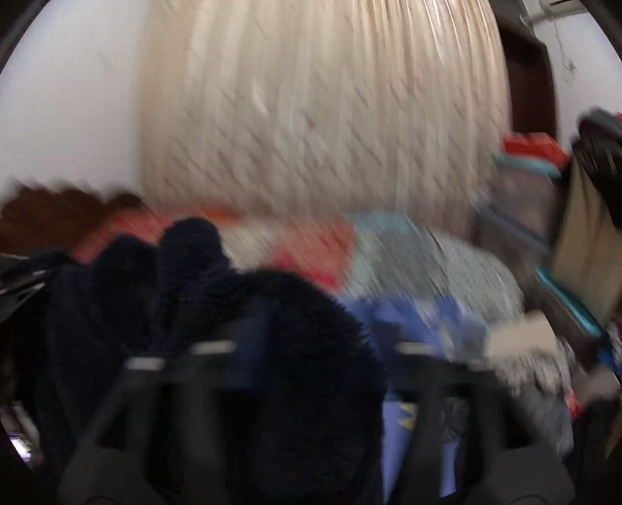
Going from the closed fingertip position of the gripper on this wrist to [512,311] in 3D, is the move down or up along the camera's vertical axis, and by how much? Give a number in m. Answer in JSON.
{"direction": "down", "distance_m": 0.164}

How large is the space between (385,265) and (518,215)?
68.0cm

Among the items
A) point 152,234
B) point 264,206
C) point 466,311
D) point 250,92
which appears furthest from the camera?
point 264,206

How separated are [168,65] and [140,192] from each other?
0.813 meters

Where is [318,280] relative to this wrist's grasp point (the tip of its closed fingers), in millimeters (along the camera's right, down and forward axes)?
(8, 59, 509)

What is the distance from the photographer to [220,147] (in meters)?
1.106

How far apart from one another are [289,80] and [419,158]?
0.744m

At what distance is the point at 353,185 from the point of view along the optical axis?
3.748 ft

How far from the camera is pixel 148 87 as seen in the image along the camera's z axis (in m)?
0.928

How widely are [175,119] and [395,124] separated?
46.33 inches

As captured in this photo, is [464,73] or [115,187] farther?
[115,187]

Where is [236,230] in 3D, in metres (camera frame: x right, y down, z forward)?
(-0.263, -0.049, 0.766)

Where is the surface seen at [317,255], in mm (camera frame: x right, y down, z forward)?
(7, 31, 724)

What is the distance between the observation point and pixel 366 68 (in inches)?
34.81

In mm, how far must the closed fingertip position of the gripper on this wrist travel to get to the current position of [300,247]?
622

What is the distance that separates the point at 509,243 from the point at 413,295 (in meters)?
0.593

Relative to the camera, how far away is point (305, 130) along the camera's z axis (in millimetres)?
1038

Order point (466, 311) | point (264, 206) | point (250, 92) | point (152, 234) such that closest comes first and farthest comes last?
point (466, 311) < point (152, 234) < point (250, 92) < point (264, 206)

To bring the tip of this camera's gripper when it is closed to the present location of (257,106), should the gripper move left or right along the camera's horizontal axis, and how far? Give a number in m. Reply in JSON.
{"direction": "left", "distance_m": 0.282}

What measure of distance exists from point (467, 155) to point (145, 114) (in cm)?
187.0

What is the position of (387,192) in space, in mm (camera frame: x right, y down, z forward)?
(365, -267, 1149)

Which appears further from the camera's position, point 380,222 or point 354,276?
point 380,222

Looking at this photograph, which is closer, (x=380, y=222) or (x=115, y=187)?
(x=380, y=222)

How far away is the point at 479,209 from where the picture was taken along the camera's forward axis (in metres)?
1.016

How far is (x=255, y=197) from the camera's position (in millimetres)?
1199

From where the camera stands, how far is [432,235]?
735 mm

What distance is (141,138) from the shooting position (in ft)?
3.498
